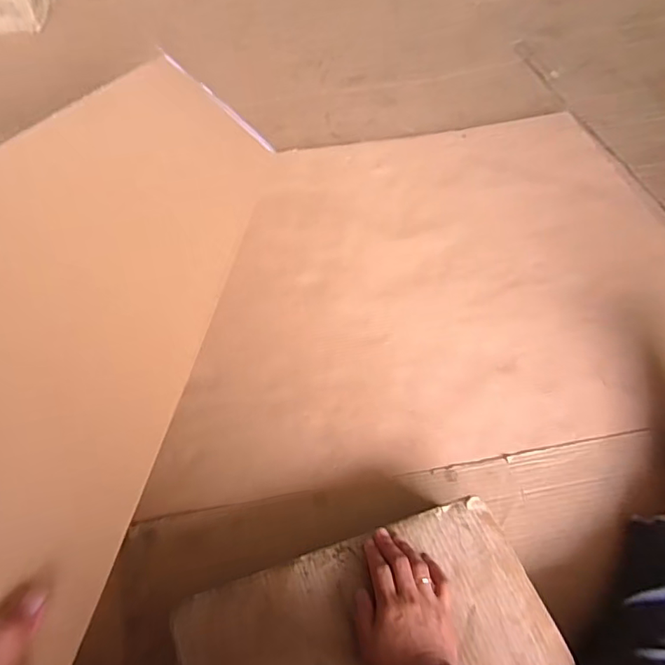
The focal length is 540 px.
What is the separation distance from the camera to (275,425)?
73.5cm

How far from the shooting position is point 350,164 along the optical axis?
1.079 metres

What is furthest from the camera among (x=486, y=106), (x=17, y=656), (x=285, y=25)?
(x=285, y=25)

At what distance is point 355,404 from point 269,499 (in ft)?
0.607

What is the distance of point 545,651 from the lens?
54.0 cm

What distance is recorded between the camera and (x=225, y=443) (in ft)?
2.317

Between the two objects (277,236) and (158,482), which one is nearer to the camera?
(158,482)

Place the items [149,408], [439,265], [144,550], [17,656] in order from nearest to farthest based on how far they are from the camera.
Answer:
[17,656] → [149,408] → [144,550] → [439,265]

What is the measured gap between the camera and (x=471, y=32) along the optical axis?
1.417 meters

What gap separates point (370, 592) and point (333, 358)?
35.4 cm

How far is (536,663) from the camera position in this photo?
531mm

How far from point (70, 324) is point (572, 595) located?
61.6cm

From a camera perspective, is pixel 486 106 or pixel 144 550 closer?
pixel 144 550

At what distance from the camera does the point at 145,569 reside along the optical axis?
0.585 meters

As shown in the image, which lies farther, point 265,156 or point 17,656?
point 265,156

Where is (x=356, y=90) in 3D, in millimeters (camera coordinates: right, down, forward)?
(44, -534, 1264)

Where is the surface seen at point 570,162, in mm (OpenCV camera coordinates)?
(444, -316, 1104)

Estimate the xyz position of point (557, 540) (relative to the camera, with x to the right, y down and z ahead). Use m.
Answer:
(0.274, 0.260, 0.676)

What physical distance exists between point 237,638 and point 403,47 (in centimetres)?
135.0

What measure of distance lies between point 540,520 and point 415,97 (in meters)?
0.940

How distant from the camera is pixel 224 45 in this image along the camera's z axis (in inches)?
50.21

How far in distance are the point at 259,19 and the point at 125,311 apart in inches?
44.91

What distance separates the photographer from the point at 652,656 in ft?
1.791
